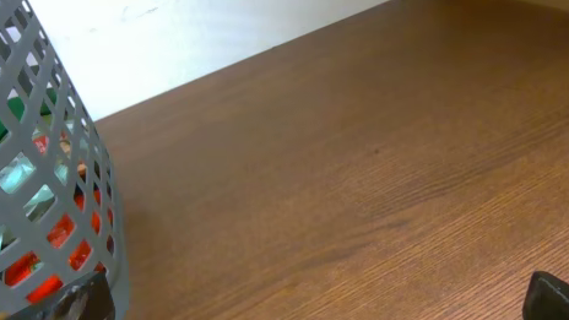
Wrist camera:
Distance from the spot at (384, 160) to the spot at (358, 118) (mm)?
~79 millimetres
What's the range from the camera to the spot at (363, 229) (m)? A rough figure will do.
~0.31 metres
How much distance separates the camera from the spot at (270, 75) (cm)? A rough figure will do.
~57 centimetres
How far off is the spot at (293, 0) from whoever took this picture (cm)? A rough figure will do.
~61 centimetres
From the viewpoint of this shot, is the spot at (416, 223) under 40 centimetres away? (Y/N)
Y
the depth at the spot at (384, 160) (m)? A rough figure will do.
~0.36 metres
